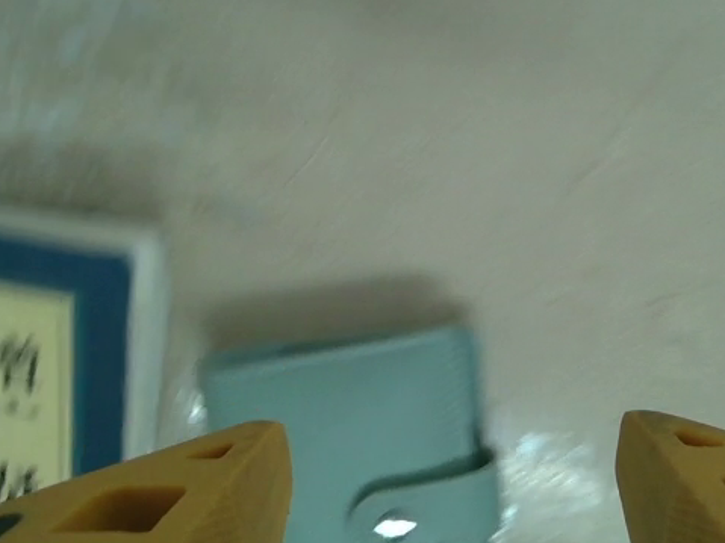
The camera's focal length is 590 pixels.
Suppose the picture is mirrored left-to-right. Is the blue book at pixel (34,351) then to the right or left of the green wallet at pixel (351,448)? Right
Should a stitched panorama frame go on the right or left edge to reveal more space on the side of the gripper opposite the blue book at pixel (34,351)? Right
